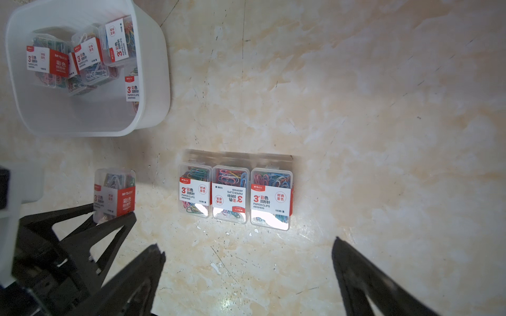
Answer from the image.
lateral and vertical end effector move to the white storage box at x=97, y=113	Left: 10.4 in / up: 0.3 in.
the white storage box offset from the fingertips along pointing direction	9.4 in.
